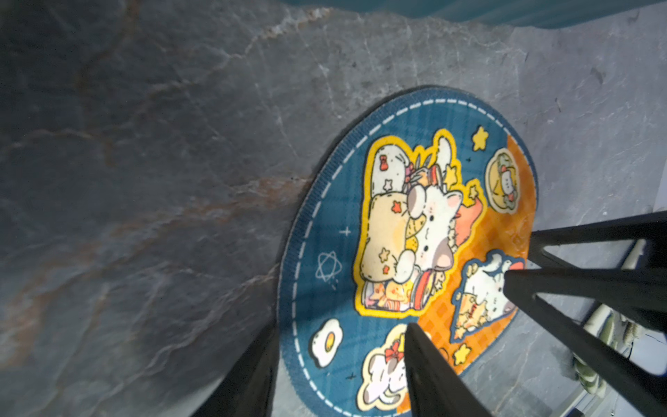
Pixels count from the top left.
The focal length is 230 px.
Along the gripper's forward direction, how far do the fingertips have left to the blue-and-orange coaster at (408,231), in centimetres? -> The blue-and-orange coaster at (408,231) is 3.5 cm ahead.
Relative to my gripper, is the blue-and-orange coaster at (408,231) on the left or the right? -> Hmm, right.
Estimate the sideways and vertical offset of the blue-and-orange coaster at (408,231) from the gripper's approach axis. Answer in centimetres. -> Go 3.6 cm right and 2.5 cm up.
